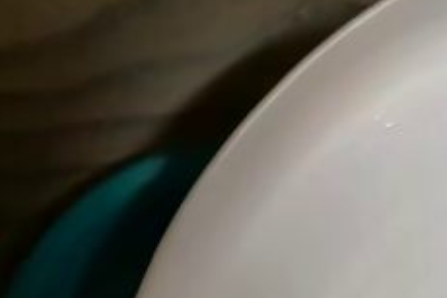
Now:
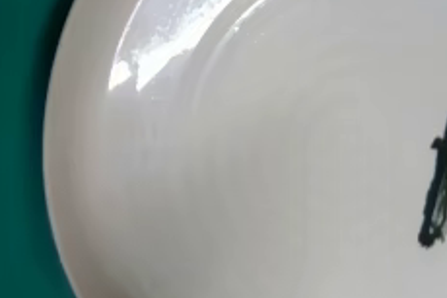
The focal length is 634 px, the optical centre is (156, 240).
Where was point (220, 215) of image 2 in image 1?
out of view
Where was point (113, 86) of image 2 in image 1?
out of view
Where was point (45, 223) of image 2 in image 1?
out of view
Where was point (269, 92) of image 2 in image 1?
out of view
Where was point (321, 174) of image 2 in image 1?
out of view
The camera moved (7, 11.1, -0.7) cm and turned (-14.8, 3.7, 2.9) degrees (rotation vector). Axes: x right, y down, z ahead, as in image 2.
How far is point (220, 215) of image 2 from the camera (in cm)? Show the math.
Match in image 1: out of view, so can't triangulate
Depth by eye ≈ 19.2 cm
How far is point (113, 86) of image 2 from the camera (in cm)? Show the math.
Match in image 1: out of view, so can't triangulate
Depth by eye ≈ 17.5 cm
